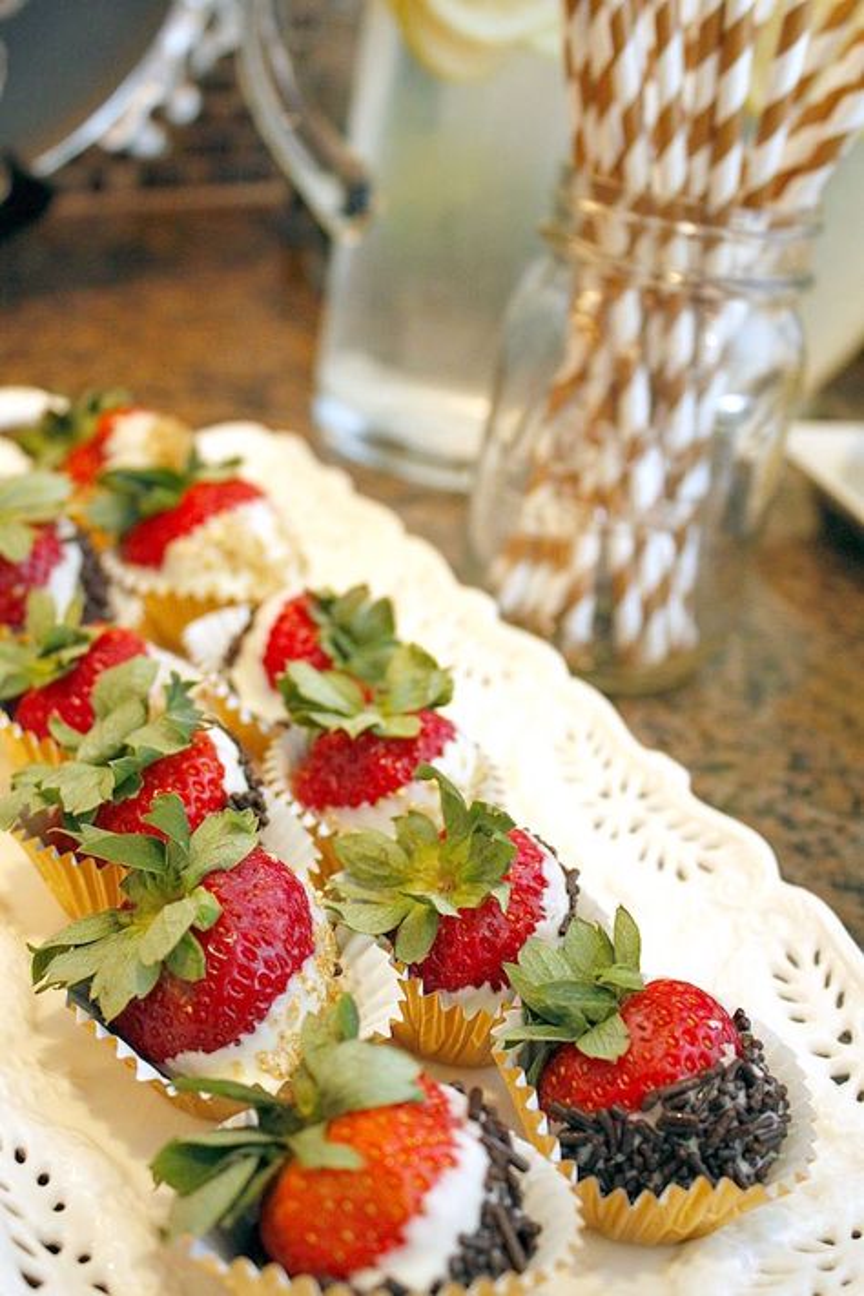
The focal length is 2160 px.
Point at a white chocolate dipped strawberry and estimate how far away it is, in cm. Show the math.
Location: (201, 948)
Edge pixels: (84, 828), (296, 1061)
Size in the image = sqrt((296 - 84)**2 + (1061 - 828)**2) = 315 px
Physical size ~ 5.4 cm
Distance from the camera = focal length * physical size / size in the image = 2160 * 5.4 / 315 = 37.0 cm
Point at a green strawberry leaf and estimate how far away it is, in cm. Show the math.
Location: (283, 1121)
Edge pixels: (174, 1209), (385, 1045)
Size in the image = sqrt((385 - 174)**2 + (1209 - 1045)**2) = 267 px
Physical size ~ 4.1 cm
Distance from the camera = focal length * physical size / size in the image = 2160 * 4.1 / 267 = 33.2 cm
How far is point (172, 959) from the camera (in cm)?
36.5
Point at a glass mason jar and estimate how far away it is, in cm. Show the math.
Location: (638, 429)
Edge pixels: (587, 677), (686, 206)
Size in the image = sqrt((686 - 587)**2 + (677 - 206)**2) = 481 px
Physical size ~ 11.6 cm
Distance from the camera = focal length * physical size / size in the image = 2160 * 11.6 / 481 = 52.1 cm
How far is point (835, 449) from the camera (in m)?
0.637
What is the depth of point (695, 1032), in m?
0.361
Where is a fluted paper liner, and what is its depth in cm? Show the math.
Location: (352, 979)
Edge pixels: (126, 1067), (400, 979)
Size in the image = sqrt((400 - 126)**2 + (1067 - 979)**2) = 288 px
Physical size ~ 5.2 cm
Distance from the camera = focal length * physical size / size in the image = 2160 * 5.2 / 288 = 39.0 cm
